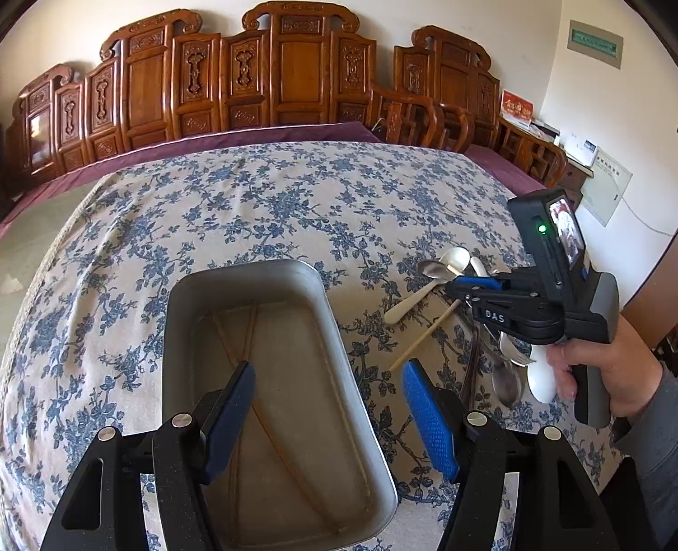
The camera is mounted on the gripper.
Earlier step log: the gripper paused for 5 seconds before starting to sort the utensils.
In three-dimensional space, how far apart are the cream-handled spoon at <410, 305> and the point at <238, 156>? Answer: As the crow flies, the cream-handled spoon at <410, 305> to the point at <238, 156> is 46.9 cm.
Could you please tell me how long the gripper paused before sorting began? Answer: The gripper paused for 5 seconds.
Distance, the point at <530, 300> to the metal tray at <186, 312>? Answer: The actual distance between the point at <530, 300> and the metal tray at <186, 312> is close to 28.4 cm.
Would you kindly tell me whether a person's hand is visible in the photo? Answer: Yes, a person's hand is visible on the right.
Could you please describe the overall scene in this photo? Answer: A table covered with a floral cloth holds a grey rectangular tray with thin sticks in it, next to a pile of spoons and other utensils. A person's hand holds a black gripper device over the utensils, and another gripper's jaws with blue pads show at the bottom edge. Carved wooden seating stands along the wall behind the table.
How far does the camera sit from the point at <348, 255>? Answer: The distance between the camera and the point at <348, 255> comes out to 32.4 cm.
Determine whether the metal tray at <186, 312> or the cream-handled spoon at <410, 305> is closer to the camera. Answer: Of the metal tray at <186, 312> and the cream-handled spoon at <410, 305>, the camera is closer to the metal tray.
